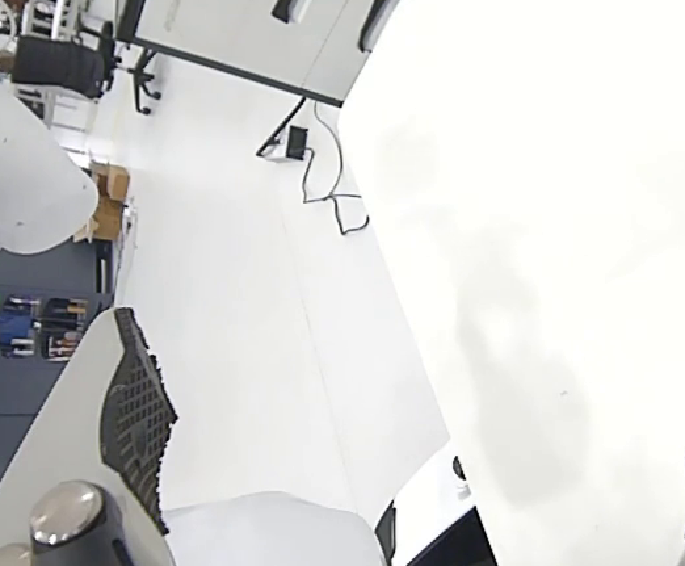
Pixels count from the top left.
Depth-wise, how much farther is the spot at x=249, y=280 than the spot at x=87, y=423?
A) 15.7 feet
B) 9.1 feet
C) 5.3 feet
Answer: B
Please tell me the depth of the spot at x=648, y=529 as seen from the camera.
A) 0.6 feet
B) 1.2 feet
C) 0.3 feet
D) 0.1 feet
Answer: B
In this picture, how far from the camera is the spot at x=284, y=170?
A) 3.9 feet
B) 13.4 feet
C) 8.9 feet
D) 5.9 feet
Answer: C
What distance separates the spot at x=648, y=529 from the spot at x=63, y=11?
A) 31.5 feet
B) 15.7 feet
Answer: B
How far into the scene is the spot at x=63, y=11, counting from the camera?
A) 7.8 feet
B) 14.2 feet
C) 4.2 feet
D) 26.0 feet
Answer: B
What's the camera depth reading for the spot at x=9, y=546?
A) 0.5 feet
B) 0.3 feet
Answer: B
How far is the spot at x=9, y=546 to the spot at x=59, y=264?
A) 15.3 feet
B) 8.0 feet
Answer: A
